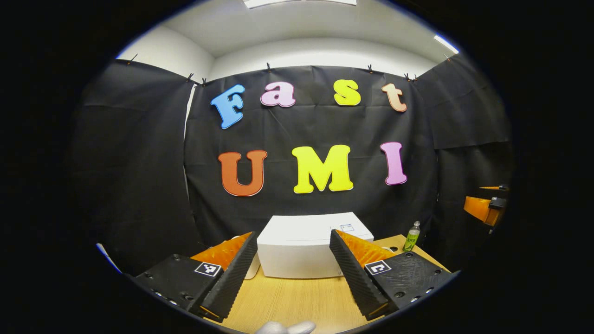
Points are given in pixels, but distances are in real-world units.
Straight-line distance, pixel x=189, y=197 to pixel x=225, y=91: 33.0 in.
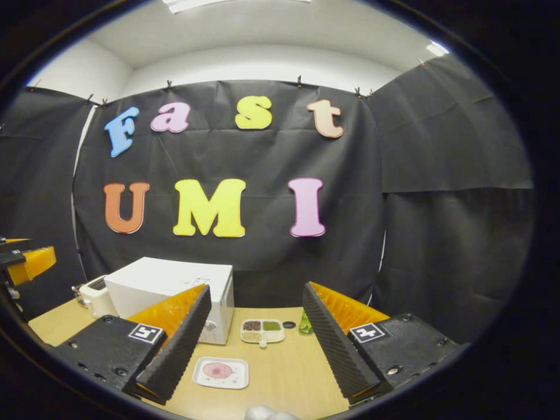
Straight-line distance, pixel x=276, y=247 to pixel x=266, y=325: 16.3 in.
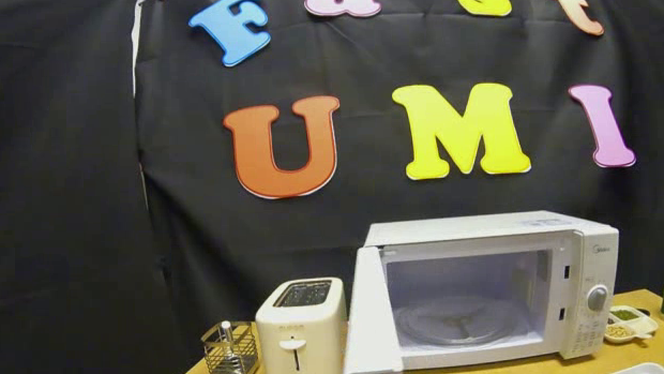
Straight-line distance, pixel x=524, y=83 to pixel x=11, y=256: 52.1 in.
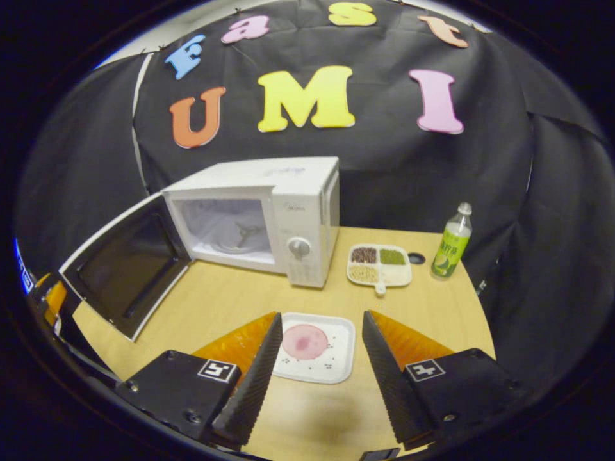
Straight-line distance, pixel x=269, y=199 to pixel x=317, y=303: 10.3 in.
